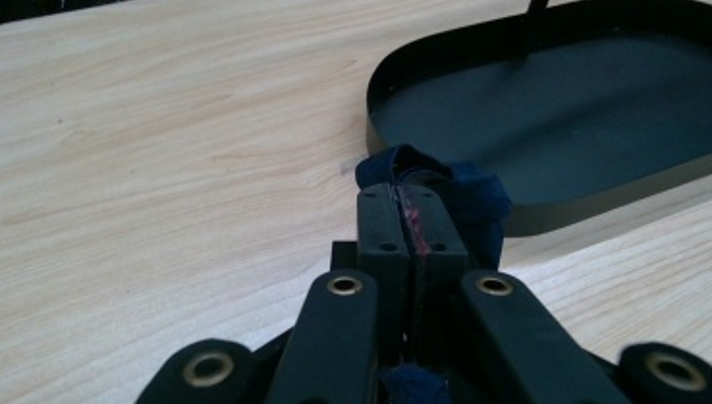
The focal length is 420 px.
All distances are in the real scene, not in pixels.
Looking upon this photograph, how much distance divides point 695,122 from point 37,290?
402 mm

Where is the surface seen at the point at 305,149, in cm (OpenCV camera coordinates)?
(-3.2, -3.3, 26.4)

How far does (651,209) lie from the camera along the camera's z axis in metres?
0.235

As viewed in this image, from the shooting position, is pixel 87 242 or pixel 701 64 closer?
pixel 87 242

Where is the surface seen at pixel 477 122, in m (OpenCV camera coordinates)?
(0.080, -0.052, 0.276)

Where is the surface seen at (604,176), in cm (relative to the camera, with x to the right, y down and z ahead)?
(14.8, -1.5, 24.8)

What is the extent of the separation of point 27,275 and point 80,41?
0.728 feet

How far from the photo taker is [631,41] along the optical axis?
1.096ft

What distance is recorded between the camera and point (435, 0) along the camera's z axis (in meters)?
0.382

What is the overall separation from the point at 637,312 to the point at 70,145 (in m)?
0.336

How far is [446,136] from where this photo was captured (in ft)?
0.883

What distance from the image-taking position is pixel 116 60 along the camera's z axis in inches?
12.73

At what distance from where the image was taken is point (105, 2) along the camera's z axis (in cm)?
157.8

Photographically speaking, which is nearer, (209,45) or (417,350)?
(417,350)

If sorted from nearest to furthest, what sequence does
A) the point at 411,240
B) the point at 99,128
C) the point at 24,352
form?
1. the point at 411,240
2. the point at 24,352
3. the point at 99,128

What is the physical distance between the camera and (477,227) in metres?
0.135

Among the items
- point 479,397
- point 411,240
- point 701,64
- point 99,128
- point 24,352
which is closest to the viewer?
point 479,397

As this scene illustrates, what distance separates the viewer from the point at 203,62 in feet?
1.054

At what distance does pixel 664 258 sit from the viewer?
216 millimetres

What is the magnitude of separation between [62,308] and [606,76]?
372mm

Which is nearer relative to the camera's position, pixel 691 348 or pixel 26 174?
pixel 691 348

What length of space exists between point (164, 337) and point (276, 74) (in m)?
0.201

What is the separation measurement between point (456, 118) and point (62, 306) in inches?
9.70
